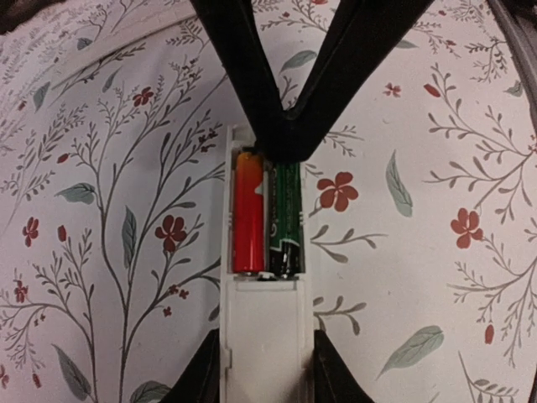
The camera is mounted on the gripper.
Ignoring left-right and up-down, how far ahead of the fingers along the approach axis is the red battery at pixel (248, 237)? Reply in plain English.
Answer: Approx. 15 mm.
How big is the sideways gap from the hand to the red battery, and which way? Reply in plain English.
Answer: Just about 6 mm to the left.
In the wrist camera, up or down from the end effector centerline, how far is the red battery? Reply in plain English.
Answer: Moving 36 mm up aligns it.
